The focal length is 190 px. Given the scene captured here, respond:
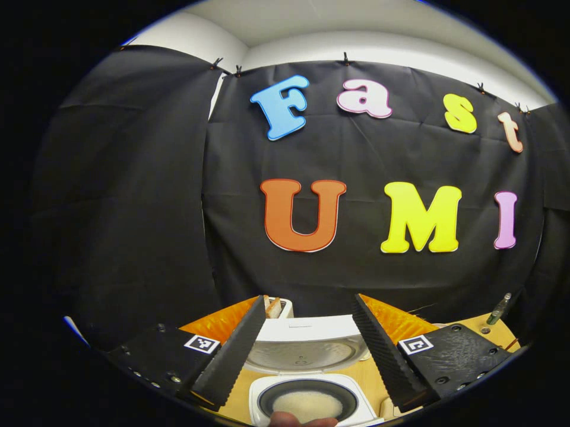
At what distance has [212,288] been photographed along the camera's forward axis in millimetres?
755

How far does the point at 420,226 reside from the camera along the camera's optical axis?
553 mm

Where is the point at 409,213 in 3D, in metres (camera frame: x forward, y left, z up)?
(0.568, -0.441, 0.002)

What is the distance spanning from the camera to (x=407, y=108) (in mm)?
523

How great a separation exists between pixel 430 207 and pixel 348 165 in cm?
35.5

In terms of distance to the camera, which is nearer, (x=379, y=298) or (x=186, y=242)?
(x=379, y=298)

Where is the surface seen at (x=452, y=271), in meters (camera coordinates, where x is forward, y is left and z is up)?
(0.489, -0.637, -0.262)

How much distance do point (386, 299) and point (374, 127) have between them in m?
0.75

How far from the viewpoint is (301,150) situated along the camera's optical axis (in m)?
0.69

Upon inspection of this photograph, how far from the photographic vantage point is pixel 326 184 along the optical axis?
656 millimetres

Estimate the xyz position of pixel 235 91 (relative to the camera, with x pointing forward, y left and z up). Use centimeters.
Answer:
(72.5, 27.5, 66.9)

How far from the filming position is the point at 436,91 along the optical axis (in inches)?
17.46

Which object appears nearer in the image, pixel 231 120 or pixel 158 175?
pixel 158 175

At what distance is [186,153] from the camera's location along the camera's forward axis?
652 mm

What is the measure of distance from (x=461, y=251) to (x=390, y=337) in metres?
0.75

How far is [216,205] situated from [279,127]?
0.43 metres

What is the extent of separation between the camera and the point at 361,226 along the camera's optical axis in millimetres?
627

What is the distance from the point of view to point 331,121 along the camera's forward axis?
636 millimetres

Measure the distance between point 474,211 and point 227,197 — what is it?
99.7 centimetres

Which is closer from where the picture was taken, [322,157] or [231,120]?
[322,157]

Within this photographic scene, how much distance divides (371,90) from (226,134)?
2.123 feet
